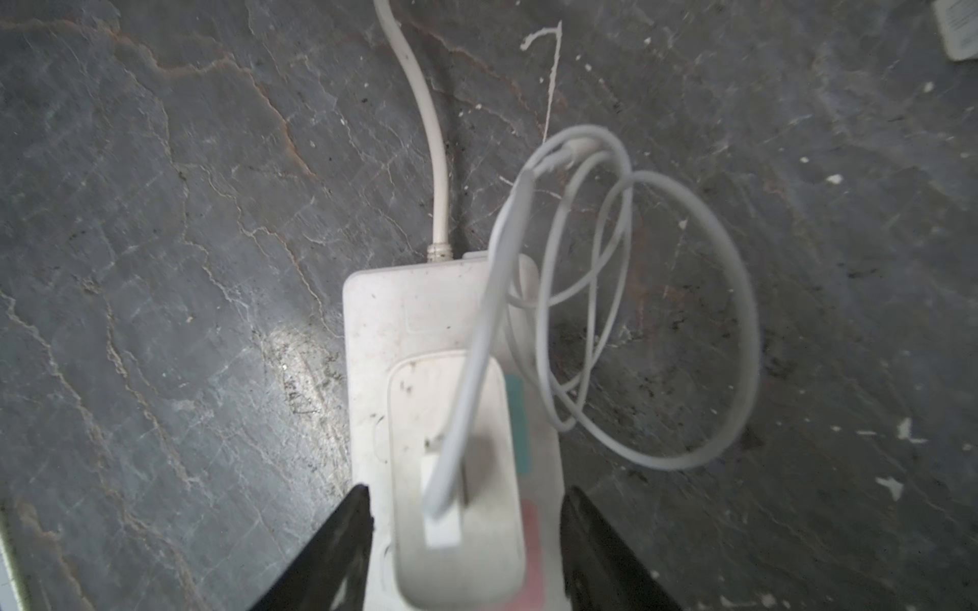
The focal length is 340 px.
> If the camera were focused on the white charger at (487, 560), would switching to the power strip at (403, 307) mean focusing farther away?
A: yes
B: no
A
> When rendering a z-buffer whose values increase with distance from the camera, which has the smaller value, the power strip at (403, 307) or the white charger at (487, 560)?
A: the power strip
B: the white charger
B
